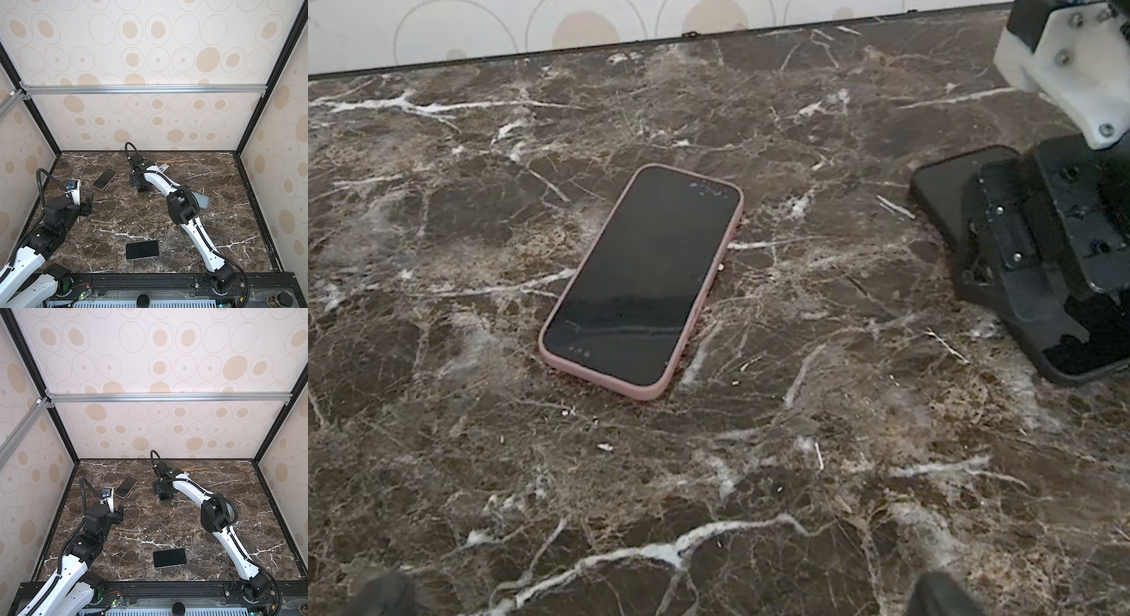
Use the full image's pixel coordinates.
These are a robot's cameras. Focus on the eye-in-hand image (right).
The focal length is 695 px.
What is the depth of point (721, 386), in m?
0.36
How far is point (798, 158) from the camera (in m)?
0.47
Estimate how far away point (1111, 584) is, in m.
0.29
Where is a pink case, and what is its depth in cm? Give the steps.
Position in the image: (643, 280)
Edge pixels: (588, 252), (704, 304)
Apparent size = sqrt((704 - 588)^2 + (304 - 252)^2) = 127 px
True size ≈ 7.5 cm
Depth = focal length * true size / apparent size = 695 * 7.5 / 127 = 41.0 cm
